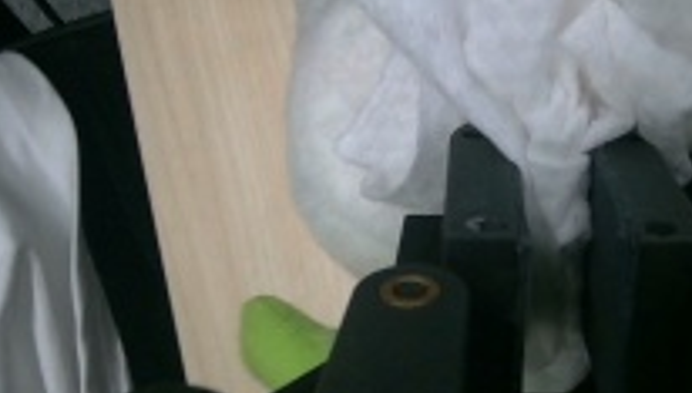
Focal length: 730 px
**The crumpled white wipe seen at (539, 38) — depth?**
89 millimetres

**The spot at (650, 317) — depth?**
73 millimetres

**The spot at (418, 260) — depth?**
83 millimetres

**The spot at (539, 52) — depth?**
90 millimetres

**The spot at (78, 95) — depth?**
358 millimetres

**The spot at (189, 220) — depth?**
235 millimetres

